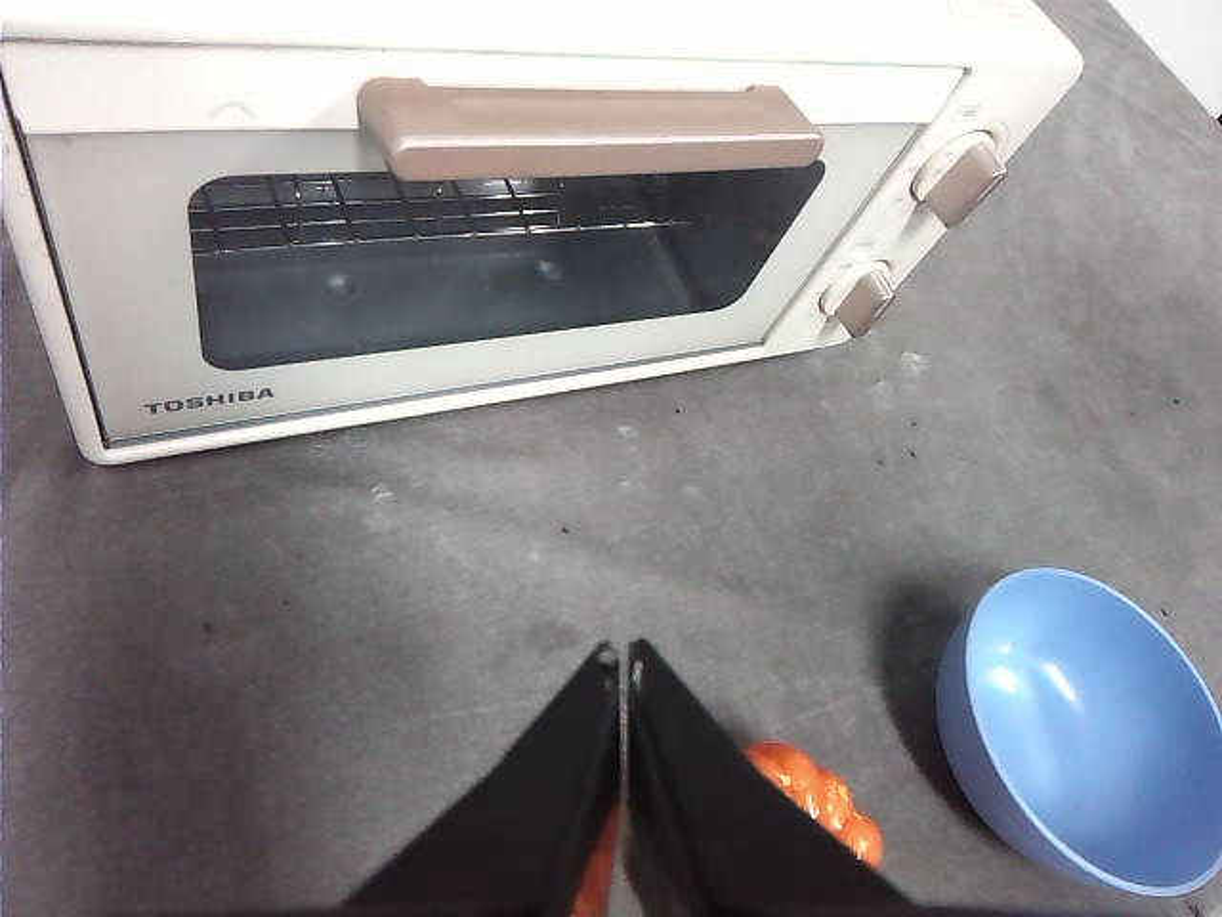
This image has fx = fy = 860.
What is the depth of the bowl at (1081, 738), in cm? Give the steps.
Actual size: about 13.6 cm
Edges: (1078, 574), (1078, 875)
Apparent size = 875 - 574 = 301 px
Distance = focal length * actual size / apparent size = 860 * 13.6 / 301 = 38.9 cm
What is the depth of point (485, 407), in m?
0.41
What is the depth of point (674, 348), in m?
0.42
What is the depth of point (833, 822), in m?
0.32
